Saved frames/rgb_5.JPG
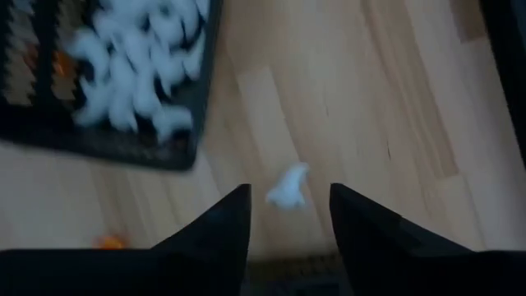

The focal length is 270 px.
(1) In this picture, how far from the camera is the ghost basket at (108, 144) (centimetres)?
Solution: 14 centimeters.
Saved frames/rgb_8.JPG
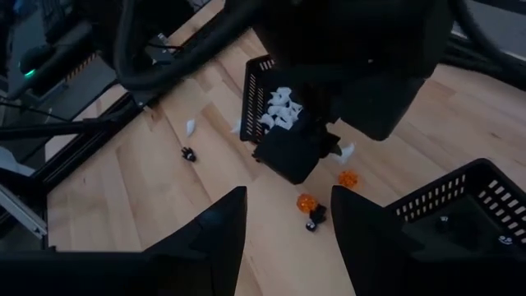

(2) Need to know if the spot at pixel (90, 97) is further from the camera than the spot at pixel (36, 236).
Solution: Yes.
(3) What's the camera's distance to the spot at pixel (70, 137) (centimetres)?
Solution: 64 centimeters.
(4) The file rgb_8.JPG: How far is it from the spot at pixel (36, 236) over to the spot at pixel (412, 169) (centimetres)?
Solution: 69 centimeters.
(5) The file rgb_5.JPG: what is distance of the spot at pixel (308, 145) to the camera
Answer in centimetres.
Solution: 17 centimeters.
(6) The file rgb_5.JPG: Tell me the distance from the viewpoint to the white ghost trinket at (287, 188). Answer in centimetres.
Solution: 18 centimeters.
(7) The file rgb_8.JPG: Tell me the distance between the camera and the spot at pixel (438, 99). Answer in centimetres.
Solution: 34 centimeters.
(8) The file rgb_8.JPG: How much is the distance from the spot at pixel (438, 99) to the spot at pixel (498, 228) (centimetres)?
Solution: 17 centimeters.
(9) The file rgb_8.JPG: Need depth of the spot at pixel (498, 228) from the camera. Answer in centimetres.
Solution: 26 centimeters.
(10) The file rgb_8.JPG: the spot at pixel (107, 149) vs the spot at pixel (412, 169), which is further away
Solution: The spot at pixel (107, 149).
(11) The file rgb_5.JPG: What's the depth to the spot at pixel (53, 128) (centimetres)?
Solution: 15 centimeters.
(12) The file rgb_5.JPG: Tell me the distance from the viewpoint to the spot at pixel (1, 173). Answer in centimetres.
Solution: 19 centimeters.
